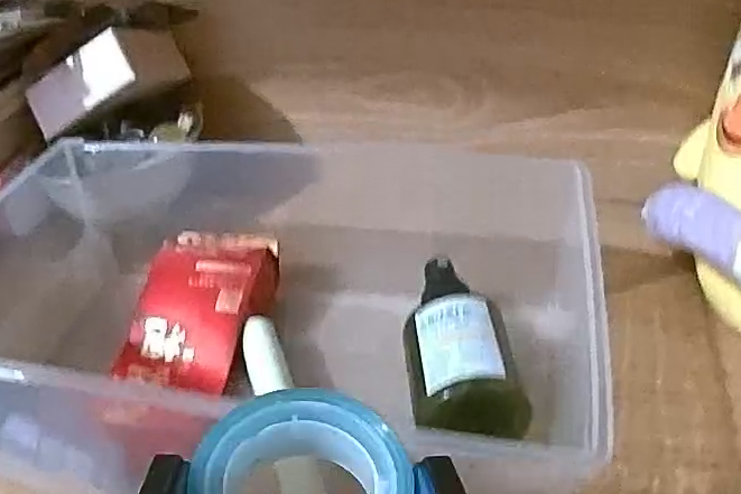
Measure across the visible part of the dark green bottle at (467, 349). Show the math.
Actual span ≈ 3.7 cm
Edge pixels: (405, 357), (508, 345)
Apparent span = √((508 - 405)² + (357 - 345)²) = 104 px
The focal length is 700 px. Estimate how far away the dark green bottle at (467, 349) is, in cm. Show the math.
Depth = focal length · actual span / apparent span = 700 · 3.7 / 104 = 24.9 cm
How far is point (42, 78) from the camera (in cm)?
36.6
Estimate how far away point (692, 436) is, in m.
0.24
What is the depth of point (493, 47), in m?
0.35
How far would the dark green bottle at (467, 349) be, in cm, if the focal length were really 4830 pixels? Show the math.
Depth = focal length · actual span / apparent span = 4830 · 3.7 / 104 = 171.8 cm
